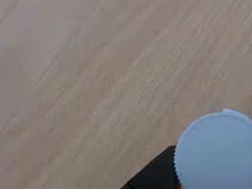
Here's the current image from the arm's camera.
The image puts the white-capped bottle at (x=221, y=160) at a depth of 8.4 cm.
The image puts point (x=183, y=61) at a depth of 14.7 cm.
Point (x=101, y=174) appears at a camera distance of 14.6 cm.
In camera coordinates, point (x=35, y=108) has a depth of 15.4 cm.
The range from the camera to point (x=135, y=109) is 14.8 cm.
